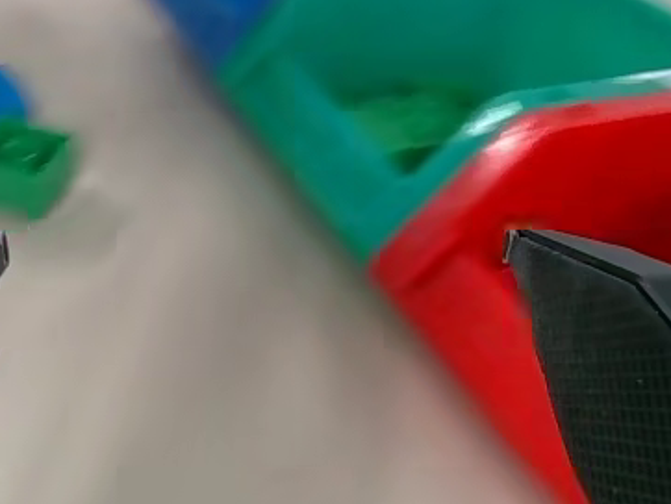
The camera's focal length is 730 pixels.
depth check: the surface at <73, 469> vs the surface at <403, 100>, which is farther
A. the surface at <403, 100>
B. the surface at <73, 469>
A.
depth check: the surface at <657, 314> vs the surface at <514, 167>, which is farther
A. the surface at <514, 167>
B. the surface at <657, 314>
A.
depth check: the surface at <312, 493> vs the surface at <364, 202>, which is farther
A. the surface at <312, 493>
B. the surface at <364, 202>
B.
what depth is the surface at <58, 417> at
A. 0.318 m
B. 0.194 m
B.
how far away is the surface at <312, 493> from the surface at <364, 202>
A. 0.177 m
B. 0.092 m
B.
Find the real distance, not the image one, between the surface at <73, 469> and the surface at <514, 167>.
A. 0.070 m
B. 0.145 m
B.
Kindly provide the distance between the surface at <403, 100> and the surface at <657, 314>.
A. 0.453 m
B. 0.230 m
B.
